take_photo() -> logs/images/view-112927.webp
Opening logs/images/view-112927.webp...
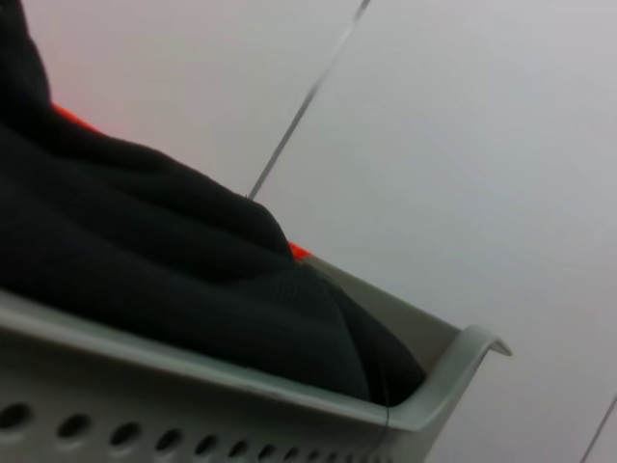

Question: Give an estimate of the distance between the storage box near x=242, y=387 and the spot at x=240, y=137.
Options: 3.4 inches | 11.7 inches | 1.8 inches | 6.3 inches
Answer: 11.7 inches

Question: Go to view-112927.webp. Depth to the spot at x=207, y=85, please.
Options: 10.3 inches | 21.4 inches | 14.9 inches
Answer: 14.9 inches

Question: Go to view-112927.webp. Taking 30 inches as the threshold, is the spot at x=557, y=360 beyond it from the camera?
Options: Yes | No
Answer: No

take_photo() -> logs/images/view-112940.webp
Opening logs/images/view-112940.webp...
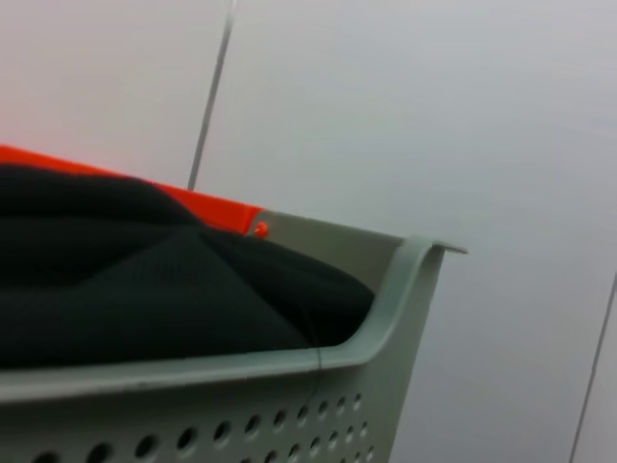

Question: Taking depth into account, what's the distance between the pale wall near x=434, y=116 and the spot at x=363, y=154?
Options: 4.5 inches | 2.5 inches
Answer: 2.5 inches

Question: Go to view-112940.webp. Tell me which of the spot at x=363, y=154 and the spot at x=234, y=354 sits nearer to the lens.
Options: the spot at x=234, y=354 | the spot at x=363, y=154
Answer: the spot at x=234, y=354

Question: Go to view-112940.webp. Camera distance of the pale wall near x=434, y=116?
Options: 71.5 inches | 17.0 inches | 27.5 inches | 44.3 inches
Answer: 17.0 inches

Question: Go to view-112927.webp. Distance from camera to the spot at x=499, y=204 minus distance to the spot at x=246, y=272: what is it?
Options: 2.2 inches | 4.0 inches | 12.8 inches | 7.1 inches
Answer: 12.8 inches

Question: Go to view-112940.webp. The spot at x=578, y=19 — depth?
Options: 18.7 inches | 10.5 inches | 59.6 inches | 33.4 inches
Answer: 18.7 inches

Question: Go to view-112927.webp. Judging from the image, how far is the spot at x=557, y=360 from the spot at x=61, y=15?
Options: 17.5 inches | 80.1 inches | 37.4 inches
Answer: 17.5 inches

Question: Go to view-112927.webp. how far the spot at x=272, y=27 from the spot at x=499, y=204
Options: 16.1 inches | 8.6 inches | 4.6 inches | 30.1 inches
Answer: 8.6 inches

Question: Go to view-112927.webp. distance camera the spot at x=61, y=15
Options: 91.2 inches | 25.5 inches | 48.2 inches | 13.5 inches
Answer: 13.5 inches

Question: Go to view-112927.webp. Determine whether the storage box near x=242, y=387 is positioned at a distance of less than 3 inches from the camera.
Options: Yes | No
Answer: No

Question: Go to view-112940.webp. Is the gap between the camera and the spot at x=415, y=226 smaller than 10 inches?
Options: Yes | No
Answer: No

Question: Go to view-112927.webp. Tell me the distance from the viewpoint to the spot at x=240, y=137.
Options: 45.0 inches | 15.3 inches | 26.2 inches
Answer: 15.3 inches

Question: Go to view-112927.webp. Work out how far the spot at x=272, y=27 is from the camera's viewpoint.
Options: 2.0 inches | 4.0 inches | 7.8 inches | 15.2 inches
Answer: 15.2 inches

